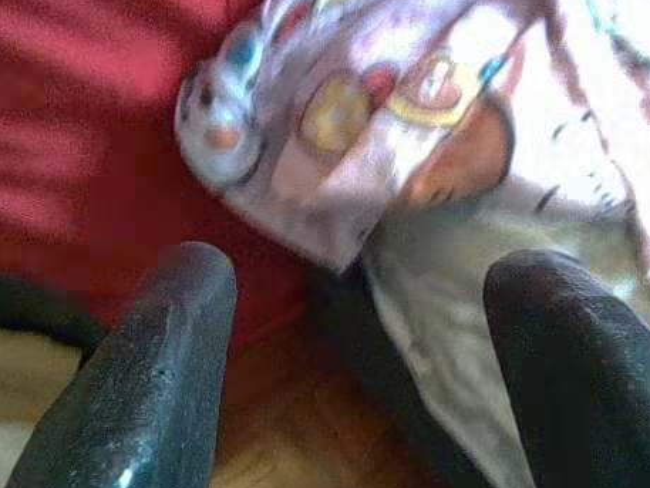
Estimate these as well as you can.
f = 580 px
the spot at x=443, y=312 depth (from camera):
47.0 centimetres
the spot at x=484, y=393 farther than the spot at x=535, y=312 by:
39.3 centimetres
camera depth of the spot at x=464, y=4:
45.8 centimetres
